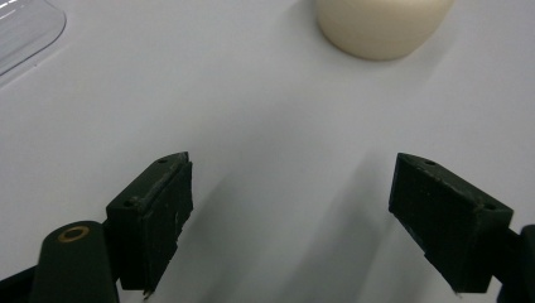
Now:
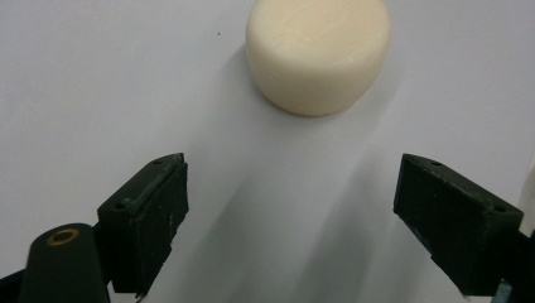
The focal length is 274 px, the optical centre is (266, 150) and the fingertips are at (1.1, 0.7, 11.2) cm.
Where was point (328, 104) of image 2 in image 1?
[388, 44]
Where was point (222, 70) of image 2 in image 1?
[289, 10]
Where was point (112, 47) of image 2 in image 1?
out of view
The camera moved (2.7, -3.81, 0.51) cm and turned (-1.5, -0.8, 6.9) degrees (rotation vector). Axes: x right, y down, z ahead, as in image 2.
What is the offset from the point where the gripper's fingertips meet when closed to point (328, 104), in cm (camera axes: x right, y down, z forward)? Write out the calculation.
Match in image 1: (388, 44)
Lens distortion: small
Corrected for the turn = (388, 44) rotated by (1.5, 0.8, -6.9) degrees = (380, 21)
Disparity in y = 21 - 104 = -83 px
Pixels from centre = 21 - 150 = -129 px
Depth = (focal length * move down - pixels from centre * move ahead) / disparity = (274 * (-3.81) - (-129) * 0.51) / (-83) = (-1043.94 - (-65.79)) / (-83) = -978.15 / (-83) = 11.8 cm
Right of the camera = (x - centre x) * depth / focal length = (328 - 266) * 11.8 / 274 = 2.7 cm
Down from the camera = (y - centre y) * depth / focal length = (104 - 150) * 11.8 / 274 = -2.0 cm
From the fingertips = (right, down, depth) - fingertips = (2.7, -2.0, 11.8) - (1.1, 0.7, 11.2) = (1.6, -2.7, 0.6) cm
Would the fingertips close on that exact spot? no
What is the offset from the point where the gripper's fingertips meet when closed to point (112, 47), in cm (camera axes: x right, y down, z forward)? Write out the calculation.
Match in image 1: out of view, so can't triangulate
Estimated depth ~ 16.4 cm
Right of the camera ~ -9.3 cm
Down from the camera ~ -6.3 cm
From the fingertips = (right, down, depth) - fingertips = (-9.3, -6.3, 16.4) - (1.1, 0.7, 11.2) = (-10.4, -7.0, 5.2) cm
Would the fingertips close on that exact spot? no
